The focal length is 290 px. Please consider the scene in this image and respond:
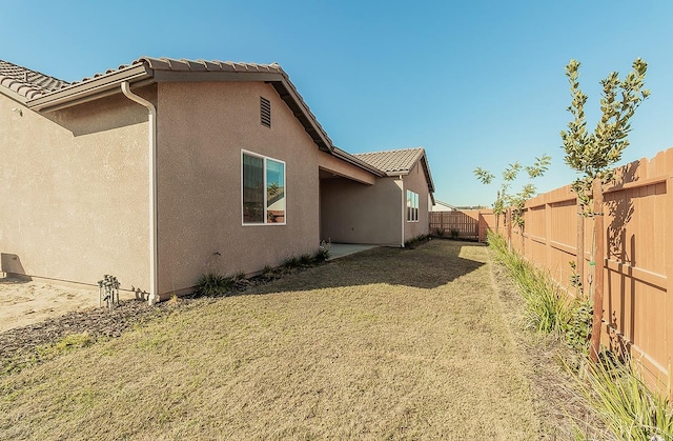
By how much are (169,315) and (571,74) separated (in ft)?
20.1

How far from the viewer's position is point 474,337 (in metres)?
3.94

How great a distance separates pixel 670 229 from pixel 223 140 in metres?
6.74

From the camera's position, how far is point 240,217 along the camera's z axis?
6812 millimetres

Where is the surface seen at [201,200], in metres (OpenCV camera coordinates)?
(-2.72, -0.40, 5.87)

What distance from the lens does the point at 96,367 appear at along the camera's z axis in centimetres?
305

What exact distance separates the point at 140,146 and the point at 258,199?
9.20ft

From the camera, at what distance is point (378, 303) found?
5.44m

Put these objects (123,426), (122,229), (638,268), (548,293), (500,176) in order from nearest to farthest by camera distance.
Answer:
(123,426) < (638,268) < (548,293) < (122,229) < (500,176)

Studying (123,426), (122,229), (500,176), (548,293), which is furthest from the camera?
(500,176)

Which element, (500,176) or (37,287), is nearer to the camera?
(37,287)

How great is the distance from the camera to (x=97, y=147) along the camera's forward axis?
564cm

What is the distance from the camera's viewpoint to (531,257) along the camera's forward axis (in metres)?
7.96

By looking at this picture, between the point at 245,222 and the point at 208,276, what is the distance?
5.20ft

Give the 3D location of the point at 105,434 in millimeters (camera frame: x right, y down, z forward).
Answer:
(-1682, 1555, 2125)

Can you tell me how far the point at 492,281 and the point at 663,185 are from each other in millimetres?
5606

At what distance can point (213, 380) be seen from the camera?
2863 mm

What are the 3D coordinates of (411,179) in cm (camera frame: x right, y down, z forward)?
(425, -232, 1648)

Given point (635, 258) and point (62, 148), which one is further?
point (62, 148)

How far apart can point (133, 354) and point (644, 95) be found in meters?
5.77

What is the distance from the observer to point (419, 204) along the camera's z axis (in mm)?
18531

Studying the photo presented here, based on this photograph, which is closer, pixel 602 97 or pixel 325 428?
pixel 325 428

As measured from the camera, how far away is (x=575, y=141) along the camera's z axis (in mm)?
3023
